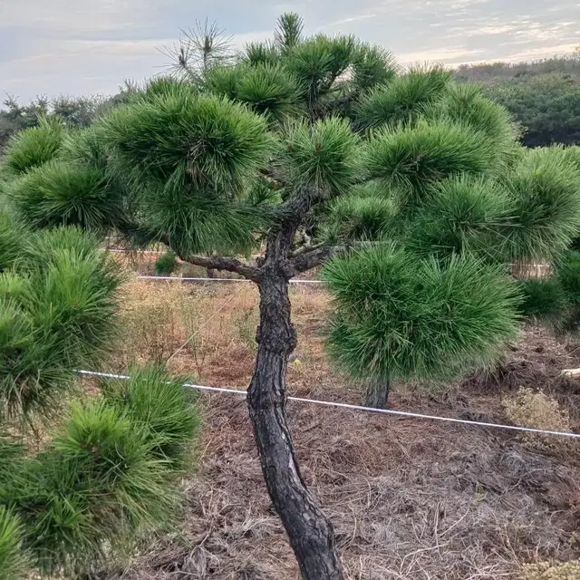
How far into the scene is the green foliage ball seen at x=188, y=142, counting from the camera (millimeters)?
The depth is 2738 millimeters.

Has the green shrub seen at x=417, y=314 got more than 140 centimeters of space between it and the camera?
yes

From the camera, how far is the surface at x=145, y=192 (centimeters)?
Maybe 291.8 centimeters.

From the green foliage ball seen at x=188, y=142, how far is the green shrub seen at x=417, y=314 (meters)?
approx 0.868 meters

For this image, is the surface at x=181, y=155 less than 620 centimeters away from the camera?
yes

